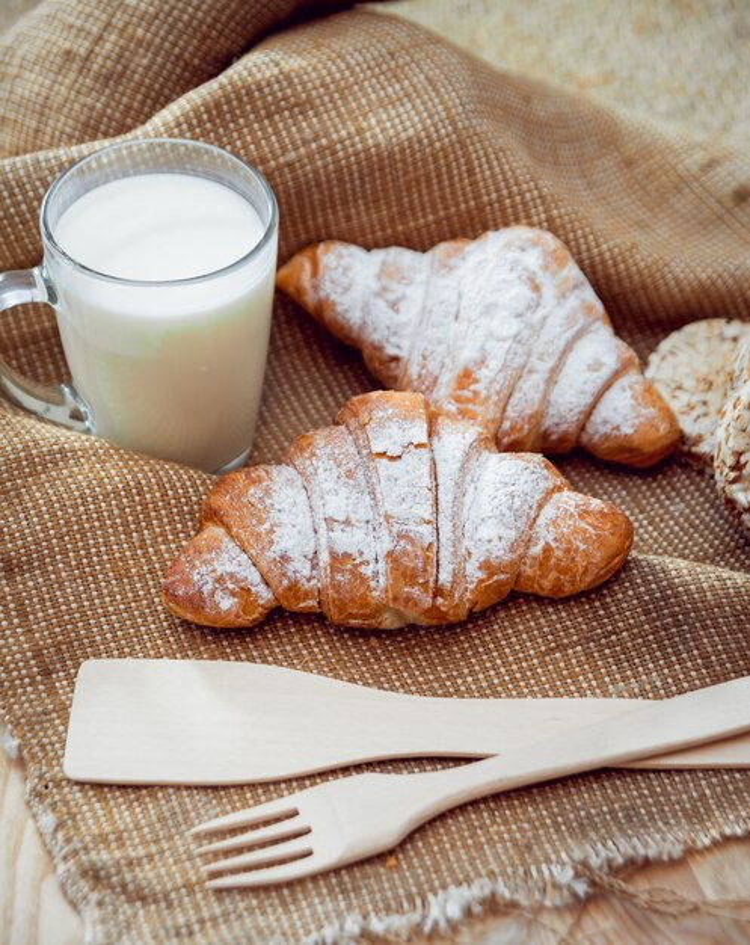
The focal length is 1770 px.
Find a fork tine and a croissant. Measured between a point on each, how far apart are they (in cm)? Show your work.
Fork tine: pixel (269, 874), depth ≈ 51.3 cm
Croissant: pixel (393, 527), depth ≈ 56.7 cm
Difference in the image plane ≈ 10.5 cm
Depth difference = 56.7 − 51.3 = 5.4 cm
Total distance = √(difference in the image plane² + depth difference²) = √(10.5² + 5.4²) = 11.8 cm
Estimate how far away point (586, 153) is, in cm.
73.3
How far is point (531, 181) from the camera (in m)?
0.685
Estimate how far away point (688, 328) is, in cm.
68.7
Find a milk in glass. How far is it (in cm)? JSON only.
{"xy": [166, 314], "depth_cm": 57.7}
